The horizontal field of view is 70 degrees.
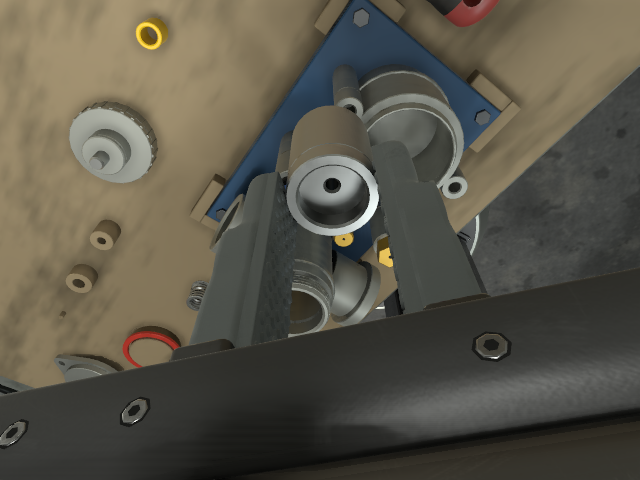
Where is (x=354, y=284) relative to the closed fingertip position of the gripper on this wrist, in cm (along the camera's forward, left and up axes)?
(11.2, -1.6, -4.4)

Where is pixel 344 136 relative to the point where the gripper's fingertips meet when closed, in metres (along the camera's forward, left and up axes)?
(-0.004, -0.004, 0.015)

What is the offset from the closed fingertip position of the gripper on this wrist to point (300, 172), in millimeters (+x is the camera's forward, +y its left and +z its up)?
(-12, 10, 2)

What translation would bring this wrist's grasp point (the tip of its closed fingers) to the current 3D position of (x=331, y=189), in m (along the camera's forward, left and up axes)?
(0.002, 0.000, -0.002)

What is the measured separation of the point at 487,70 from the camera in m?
0.257

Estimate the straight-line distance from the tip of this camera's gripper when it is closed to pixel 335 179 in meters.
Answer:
0.007

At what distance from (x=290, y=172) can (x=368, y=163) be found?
25 millimetres

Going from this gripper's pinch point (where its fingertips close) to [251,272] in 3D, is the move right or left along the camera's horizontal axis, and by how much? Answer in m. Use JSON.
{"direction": "left", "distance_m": 0.020}

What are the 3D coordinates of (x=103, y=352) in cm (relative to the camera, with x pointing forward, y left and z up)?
(39.6, 18.7, -9.7)

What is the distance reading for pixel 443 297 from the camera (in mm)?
83

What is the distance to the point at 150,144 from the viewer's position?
0.892 feet

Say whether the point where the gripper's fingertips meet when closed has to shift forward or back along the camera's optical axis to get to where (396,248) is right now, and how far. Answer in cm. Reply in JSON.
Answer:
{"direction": "back", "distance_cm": 5.2}

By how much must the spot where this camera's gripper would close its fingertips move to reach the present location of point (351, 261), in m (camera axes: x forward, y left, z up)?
(0.121, -0.015, -0.031)

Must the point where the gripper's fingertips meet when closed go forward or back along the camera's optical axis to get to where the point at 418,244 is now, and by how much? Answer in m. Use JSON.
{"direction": "back", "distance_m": 0.054}

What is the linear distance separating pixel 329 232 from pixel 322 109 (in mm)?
48

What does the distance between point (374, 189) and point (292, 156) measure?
3.1 centimetres

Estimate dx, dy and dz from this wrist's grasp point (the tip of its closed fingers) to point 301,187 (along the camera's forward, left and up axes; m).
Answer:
(0.000, 0.010, -0.001)

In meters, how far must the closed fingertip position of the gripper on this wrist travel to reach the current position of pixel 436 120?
0.115

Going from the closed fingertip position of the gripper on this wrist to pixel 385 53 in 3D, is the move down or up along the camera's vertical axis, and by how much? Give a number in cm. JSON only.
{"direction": "up", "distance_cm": 8.0}

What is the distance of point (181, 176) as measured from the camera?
29.7cm
